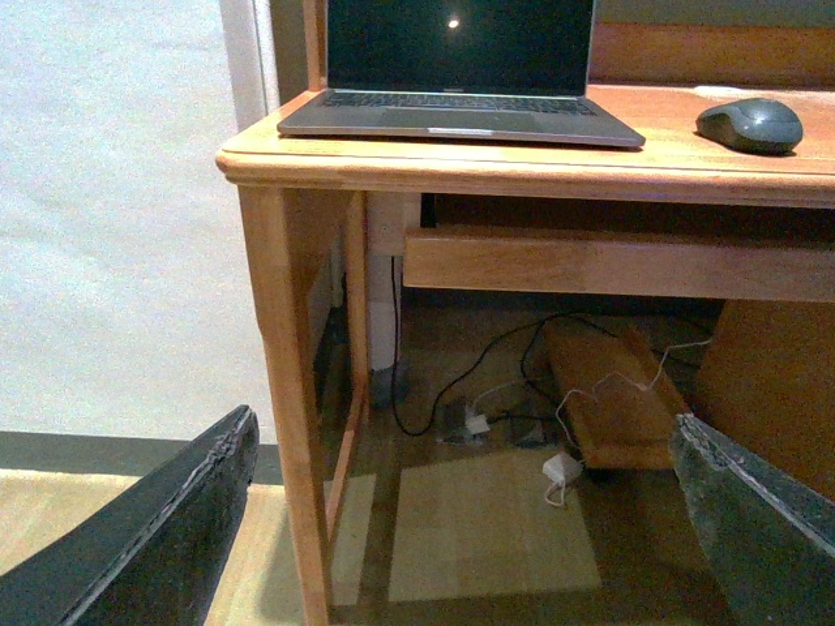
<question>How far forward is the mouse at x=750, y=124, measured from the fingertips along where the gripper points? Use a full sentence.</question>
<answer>Only counting the approach direction, the mouse at x=750, y=124 is forward of the fingertip plane by 35.2 cm.</answer>
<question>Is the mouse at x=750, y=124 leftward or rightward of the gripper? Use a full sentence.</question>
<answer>The side of the gripper that the mouse at x=750, y=124 is on is the right.</answer>
